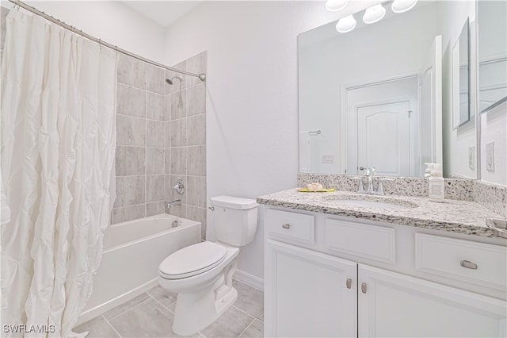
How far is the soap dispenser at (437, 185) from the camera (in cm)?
100.1
